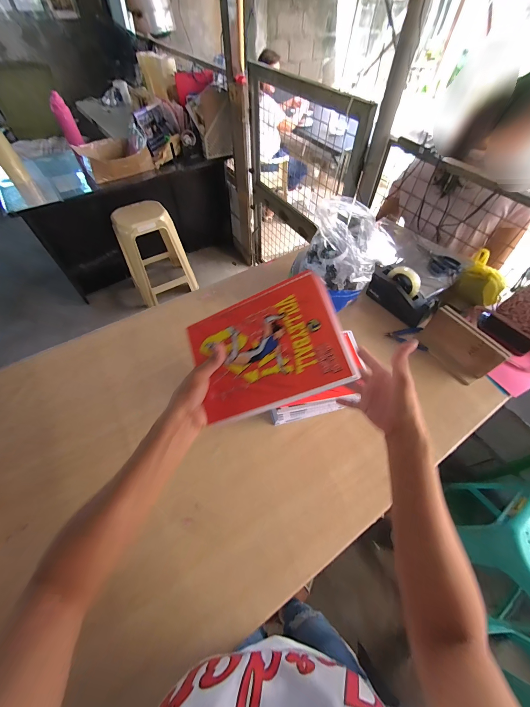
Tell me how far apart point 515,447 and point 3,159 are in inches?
131.76

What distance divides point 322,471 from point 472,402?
1.486 feet

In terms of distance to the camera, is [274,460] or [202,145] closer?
[274,460]

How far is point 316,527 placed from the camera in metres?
0.54

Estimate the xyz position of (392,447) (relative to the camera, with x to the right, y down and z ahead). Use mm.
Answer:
(166, 122, 342)

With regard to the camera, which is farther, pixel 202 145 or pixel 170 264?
pixel 170 264

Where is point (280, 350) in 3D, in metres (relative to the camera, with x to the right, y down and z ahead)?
(0.019, -0.004, 0.326)

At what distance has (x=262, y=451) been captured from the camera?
0.64m

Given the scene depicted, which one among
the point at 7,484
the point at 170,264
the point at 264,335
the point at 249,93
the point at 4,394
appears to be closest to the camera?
the point at 264,335

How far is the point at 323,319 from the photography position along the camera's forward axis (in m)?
0.31

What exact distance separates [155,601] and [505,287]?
4.264ft

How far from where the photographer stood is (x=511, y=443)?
1.13 m

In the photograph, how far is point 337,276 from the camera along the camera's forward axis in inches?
28.65

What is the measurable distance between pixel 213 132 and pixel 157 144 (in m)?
0.48

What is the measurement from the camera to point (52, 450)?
2.113ft

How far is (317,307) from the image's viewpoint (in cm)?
31.8

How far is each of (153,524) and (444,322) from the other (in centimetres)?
89.3

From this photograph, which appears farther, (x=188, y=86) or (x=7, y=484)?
(x=188, y=86)

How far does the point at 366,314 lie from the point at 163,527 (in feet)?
2.71

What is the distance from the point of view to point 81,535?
28.8 cm

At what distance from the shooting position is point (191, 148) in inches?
80.39

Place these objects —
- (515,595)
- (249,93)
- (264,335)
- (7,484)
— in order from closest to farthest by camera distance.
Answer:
(264,335) → (7,484) → (515,595) → (249,93)

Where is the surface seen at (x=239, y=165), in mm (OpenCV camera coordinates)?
(-202, -1497, 2084)
